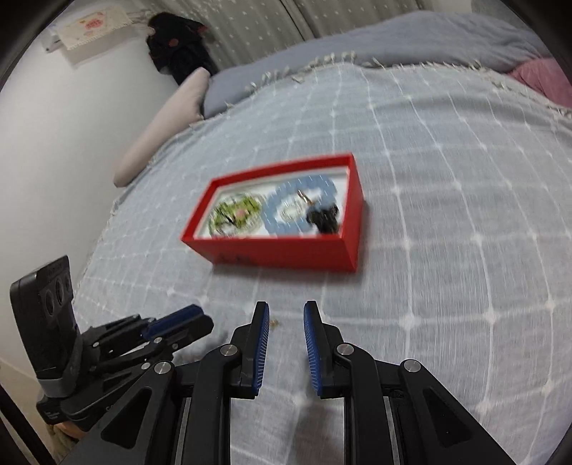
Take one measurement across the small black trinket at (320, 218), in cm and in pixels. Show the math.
Actual size ≈ 2.3 cm
Edge pixels: (306, 218), (336, 218)
Size in pixels = 336 − 306 = 30 px
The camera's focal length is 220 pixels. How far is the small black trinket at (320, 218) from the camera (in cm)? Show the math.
Depth = focal length × actual size / size in pixels = 220 × 2.3 / 30 = 16.9 cm
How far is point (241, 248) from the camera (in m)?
0.200
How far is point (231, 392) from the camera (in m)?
0.064
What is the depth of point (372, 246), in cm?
18.8
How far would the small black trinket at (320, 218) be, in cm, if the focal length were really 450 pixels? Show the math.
Depth = focal length × actual size / size in pixels = 450 × 2.3 / 30 = 34.5 cm
